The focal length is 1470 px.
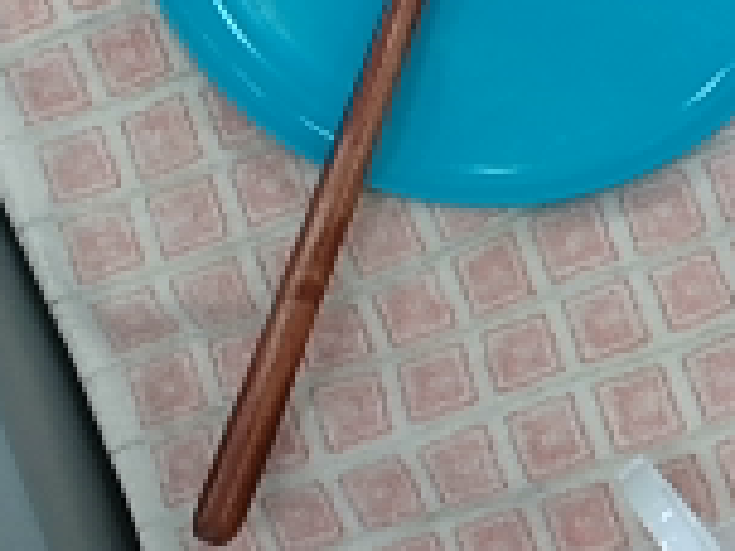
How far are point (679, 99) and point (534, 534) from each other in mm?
111

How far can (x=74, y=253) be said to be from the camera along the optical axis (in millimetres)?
374

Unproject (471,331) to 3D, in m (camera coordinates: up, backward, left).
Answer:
(-0.014, -0.365, -0.026)

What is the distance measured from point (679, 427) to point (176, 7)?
157 mm

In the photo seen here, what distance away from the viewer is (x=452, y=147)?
353 mm

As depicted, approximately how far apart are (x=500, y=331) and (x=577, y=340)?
0.019m

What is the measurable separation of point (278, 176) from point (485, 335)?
0.214 feet

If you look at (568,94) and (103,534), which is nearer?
(568,94)

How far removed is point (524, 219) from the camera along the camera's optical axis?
0.360 metres

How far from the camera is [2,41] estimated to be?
0.370 metres

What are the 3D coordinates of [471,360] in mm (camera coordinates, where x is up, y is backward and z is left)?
(-21, -364, -26)

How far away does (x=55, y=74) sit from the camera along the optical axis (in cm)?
37.1

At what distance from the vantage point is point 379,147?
355 millimetres

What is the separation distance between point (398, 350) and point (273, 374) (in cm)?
3.4

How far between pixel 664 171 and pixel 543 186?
0.030m

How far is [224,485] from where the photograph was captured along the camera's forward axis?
0.356 meters

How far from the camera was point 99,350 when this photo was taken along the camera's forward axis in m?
0.378

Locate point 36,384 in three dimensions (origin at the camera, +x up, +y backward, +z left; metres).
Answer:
(-0.027, -0.373, 0.082)

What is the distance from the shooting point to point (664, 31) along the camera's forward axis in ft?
1.128
